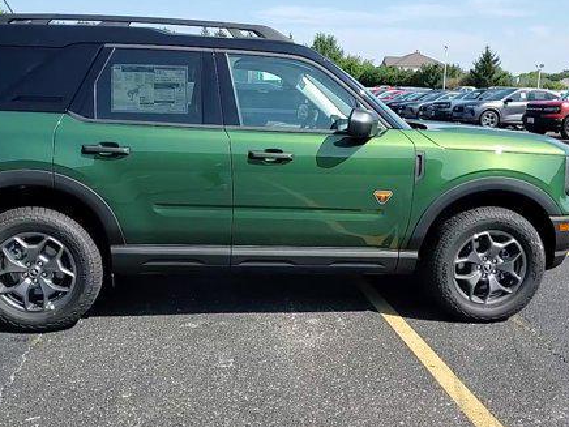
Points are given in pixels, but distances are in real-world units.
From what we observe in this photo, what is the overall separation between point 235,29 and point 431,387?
255 centimetres

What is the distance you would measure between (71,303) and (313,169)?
175 cm

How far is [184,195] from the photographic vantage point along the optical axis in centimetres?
382

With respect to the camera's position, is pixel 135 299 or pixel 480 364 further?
pixel 135 299

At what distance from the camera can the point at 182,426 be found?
9.45ft

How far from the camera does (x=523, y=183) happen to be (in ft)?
13.7

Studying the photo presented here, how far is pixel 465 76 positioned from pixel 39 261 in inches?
2811

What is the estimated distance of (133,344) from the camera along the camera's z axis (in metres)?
3.75

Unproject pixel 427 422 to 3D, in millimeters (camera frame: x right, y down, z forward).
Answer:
(686, 1006, 3008)

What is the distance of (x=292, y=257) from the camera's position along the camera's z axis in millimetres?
3991

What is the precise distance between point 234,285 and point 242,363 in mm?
1453

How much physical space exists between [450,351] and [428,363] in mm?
249

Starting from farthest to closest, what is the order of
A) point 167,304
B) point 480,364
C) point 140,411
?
point 167,304
point 480,364
point 140,411

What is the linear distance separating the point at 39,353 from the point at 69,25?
2.04 meters

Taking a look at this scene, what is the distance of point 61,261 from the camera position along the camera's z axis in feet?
12.7

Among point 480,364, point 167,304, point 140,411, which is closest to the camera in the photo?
point 140,411

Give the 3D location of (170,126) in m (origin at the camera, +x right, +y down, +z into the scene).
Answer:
(-0.71, -0.55, 3.82)

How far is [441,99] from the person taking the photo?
1075 inches

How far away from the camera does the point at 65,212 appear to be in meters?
3.91

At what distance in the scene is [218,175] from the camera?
3.81 meters

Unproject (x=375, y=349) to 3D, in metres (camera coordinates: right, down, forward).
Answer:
(0.55, 0.83, 3.82)

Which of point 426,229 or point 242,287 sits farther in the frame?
point 242,287

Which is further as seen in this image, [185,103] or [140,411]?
[185,103]
